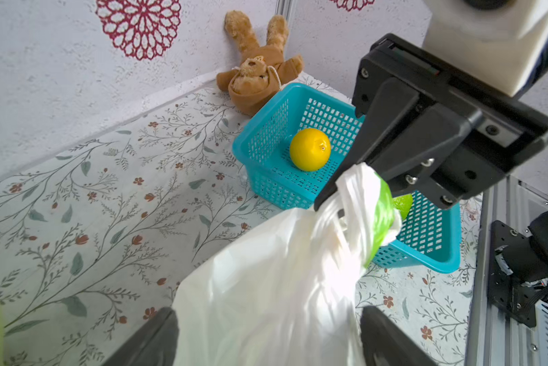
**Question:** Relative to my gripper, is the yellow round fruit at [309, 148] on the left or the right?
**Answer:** right

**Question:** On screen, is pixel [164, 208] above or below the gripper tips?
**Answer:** above

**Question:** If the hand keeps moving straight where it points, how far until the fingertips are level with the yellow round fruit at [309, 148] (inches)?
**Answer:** 14.3 inches

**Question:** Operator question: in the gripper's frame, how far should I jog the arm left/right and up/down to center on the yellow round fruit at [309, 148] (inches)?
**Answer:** right by 2.7 inches, then down by 1.8 inches

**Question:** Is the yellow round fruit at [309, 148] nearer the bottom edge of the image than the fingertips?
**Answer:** no

